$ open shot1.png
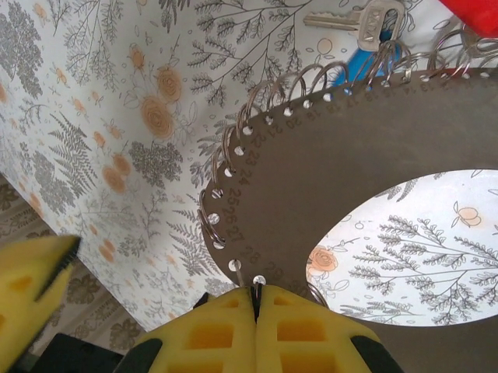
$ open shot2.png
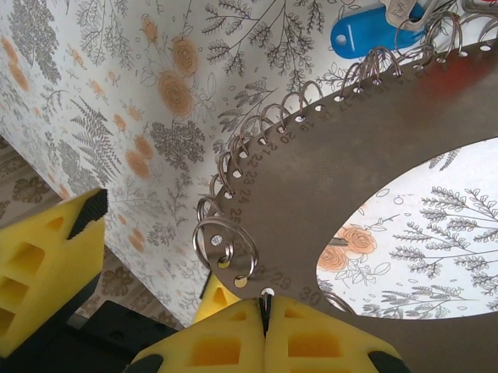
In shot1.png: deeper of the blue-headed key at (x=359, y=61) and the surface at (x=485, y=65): The blue-headed key at (x=359, y=61)
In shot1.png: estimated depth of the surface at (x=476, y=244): 189 millimeters
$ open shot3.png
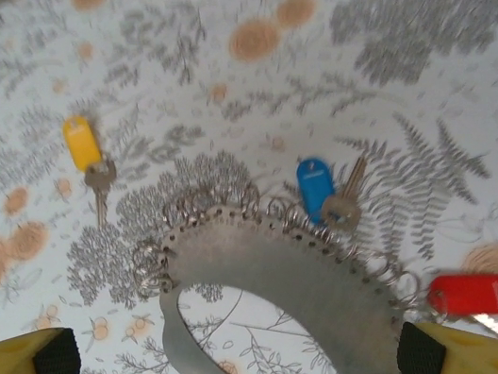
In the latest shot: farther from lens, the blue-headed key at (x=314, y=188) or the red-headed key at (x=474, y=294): The blue-headed key
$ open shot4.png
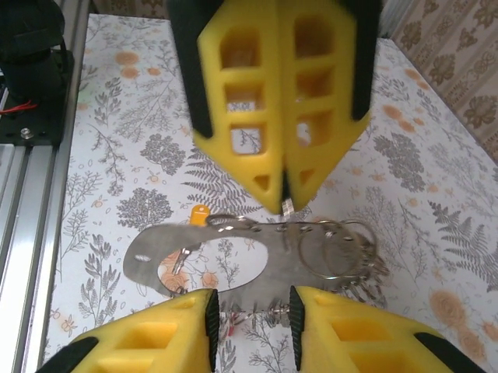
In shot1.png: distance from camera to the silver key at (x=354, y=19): 163 millimeters
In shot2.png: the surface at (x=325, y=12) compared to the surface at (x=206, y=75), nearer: The surface at (x=325, y=12)
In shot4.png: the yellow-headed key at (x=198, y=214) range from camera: 372 millimeters
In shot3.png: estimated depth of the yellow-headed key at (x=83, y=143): 288 millimeters
